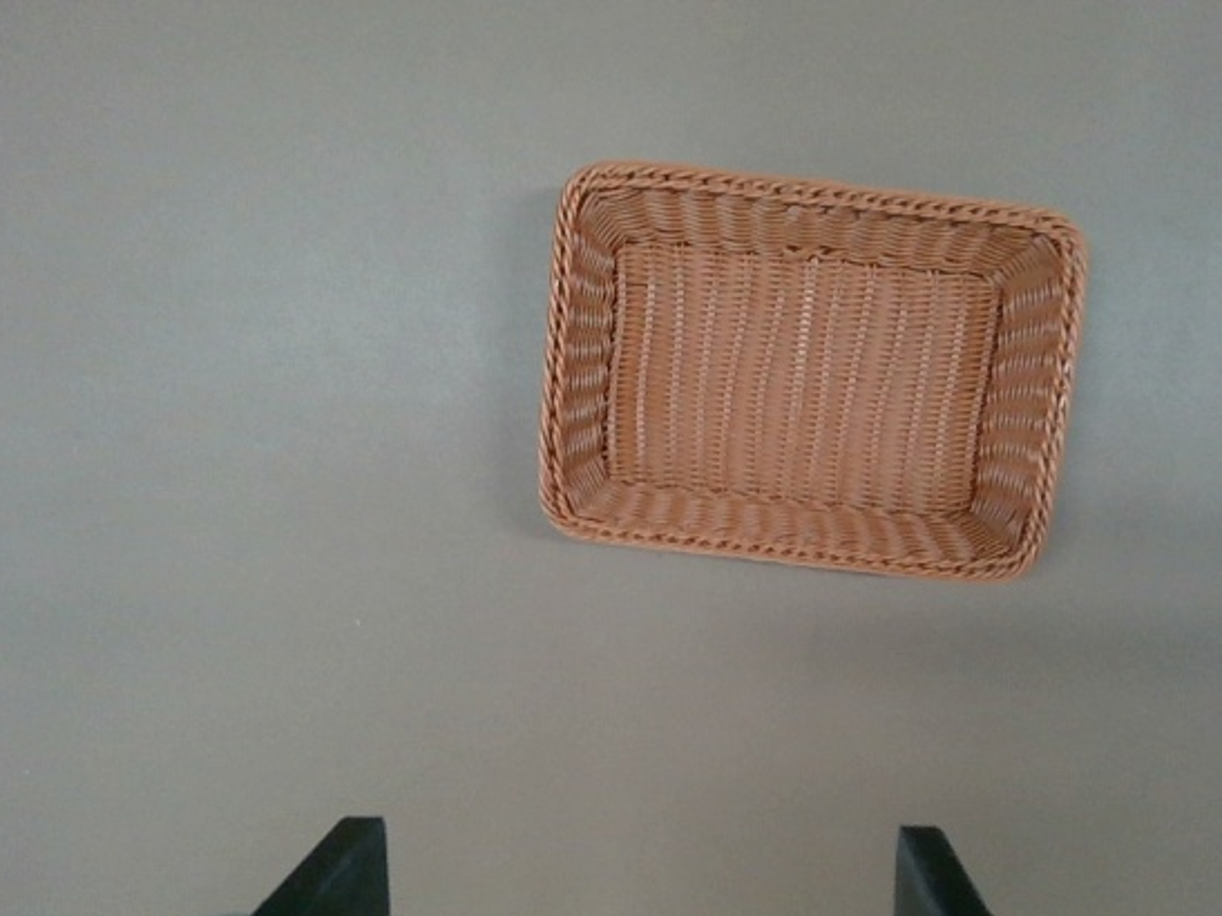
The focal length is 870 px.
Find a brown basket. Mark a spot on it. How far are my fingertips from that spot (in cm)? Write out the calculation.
Where the fingertips would meet: pixel (643, 872), depth ≈ 16.4 cm
Brown basket: pixel (816, 374), depth ≈ 62.6 cm
Ahead = object depth - fingertip depth = 62.6 - 16.4 = 46.2 cm
Right of the fingertips ≈ 9.6 cm
Down from the fingertips ≈ -18.6 cm
Distance = √(ahead² + right² + down²) = √(46.2² + 9.6² + (-18.6)²) = 50.7 cm
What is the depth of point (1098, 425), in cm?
63.3
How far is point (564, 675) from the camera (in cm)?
66.7
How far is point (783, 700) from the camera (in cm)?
66.9
